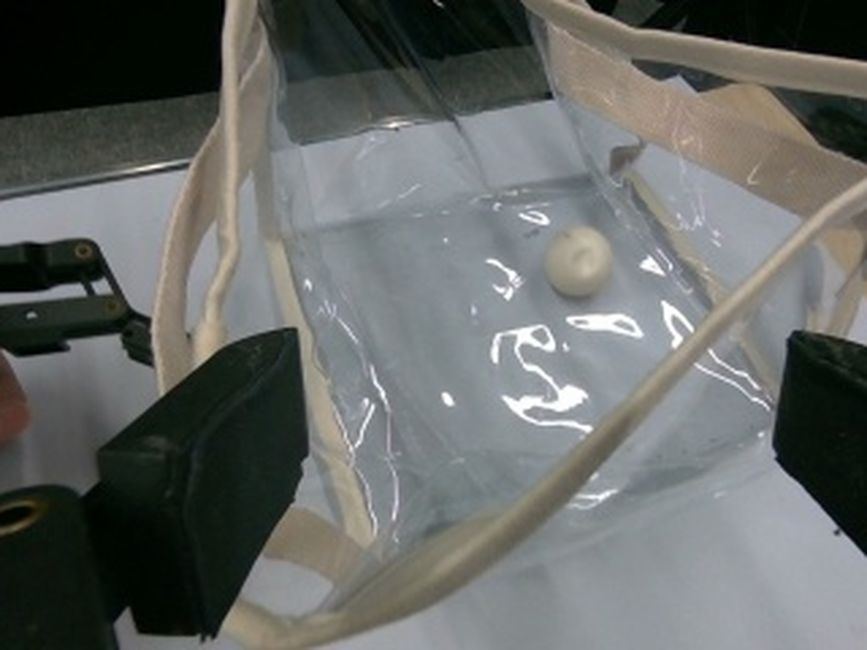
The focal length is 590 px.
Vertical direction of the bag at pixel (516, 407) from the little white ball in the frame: down
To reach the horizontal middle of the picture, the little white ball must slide left.
